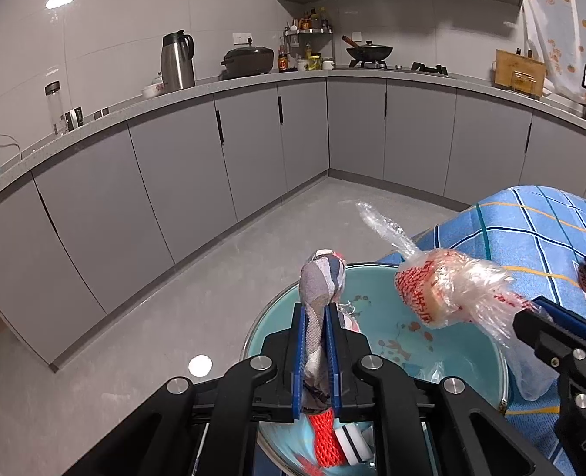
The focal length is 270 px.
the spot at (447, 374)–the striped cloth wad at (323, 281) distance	21.5 cm
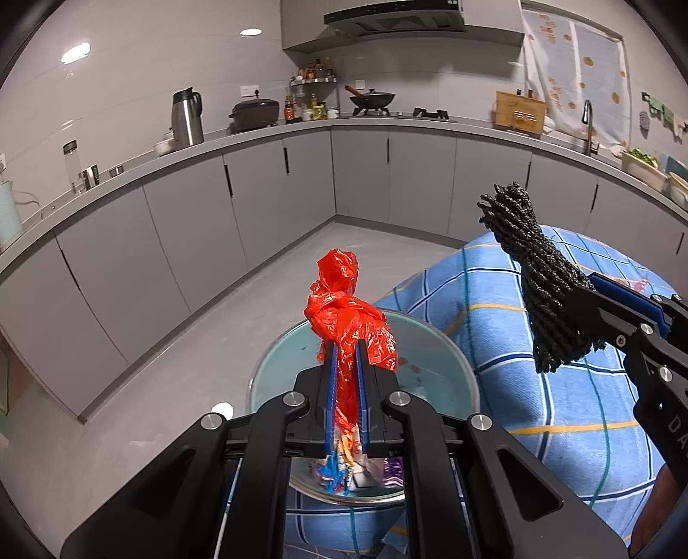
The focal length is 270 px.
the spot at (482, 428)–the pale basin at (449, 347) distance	21.2 cm
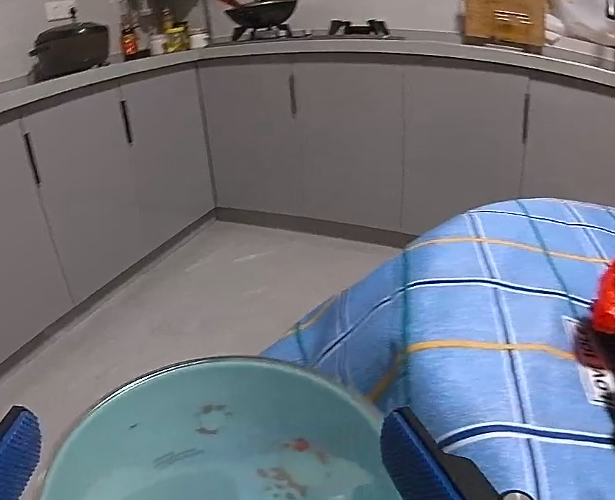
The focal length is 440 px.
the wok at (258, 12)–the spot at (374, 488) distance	178.7 cm
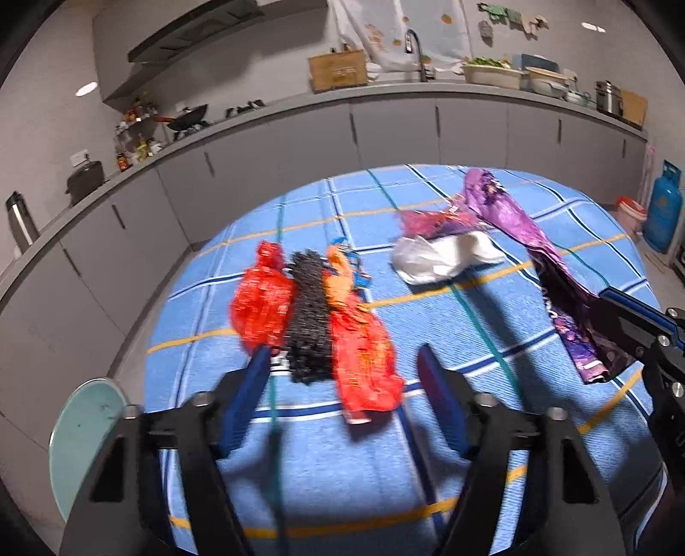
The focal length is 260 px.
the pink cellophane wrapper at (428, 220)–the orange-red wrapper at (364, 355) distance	18.2 cm
